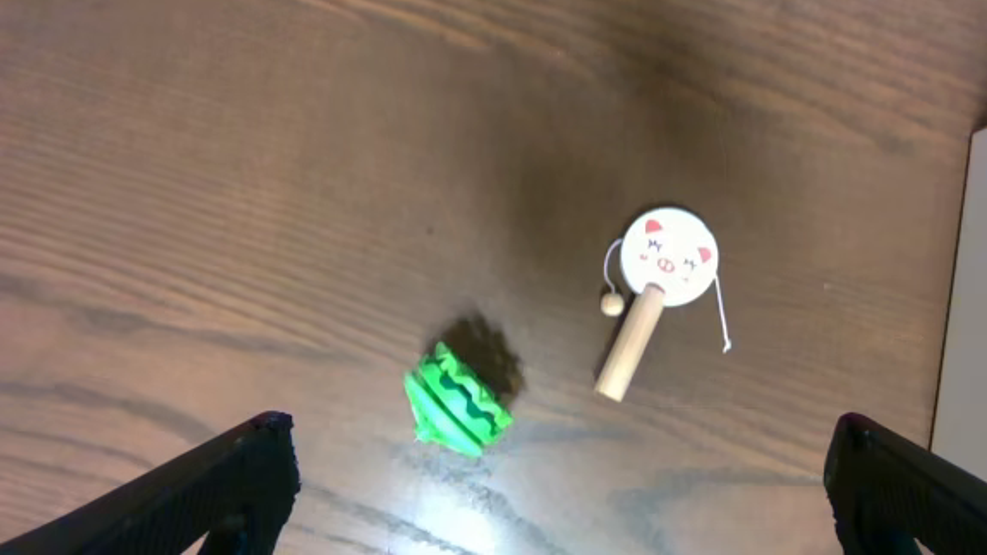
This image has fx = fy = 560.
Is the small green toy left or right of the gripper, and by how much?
0.038 m left
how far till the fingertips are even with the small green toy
0.112 m
